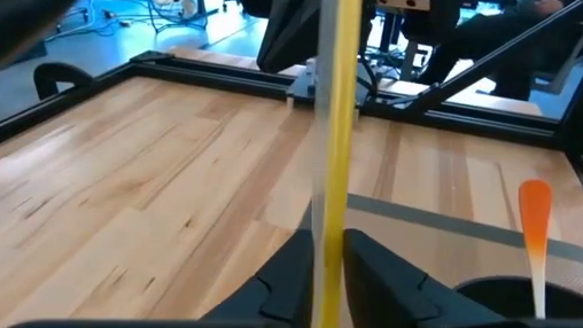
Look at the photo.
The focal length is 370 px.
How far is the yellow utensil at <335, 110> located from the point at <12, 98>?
Best guess: 128.4 inches.
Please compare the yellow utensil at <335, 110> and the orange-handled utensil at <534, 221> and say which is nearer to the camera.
The yellow utensil, it seems.
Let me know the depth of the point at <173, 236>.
14.2 inches or so.
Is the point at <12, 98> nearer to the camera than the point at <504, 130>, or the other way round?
The point at <504, 130>, by the look of it.
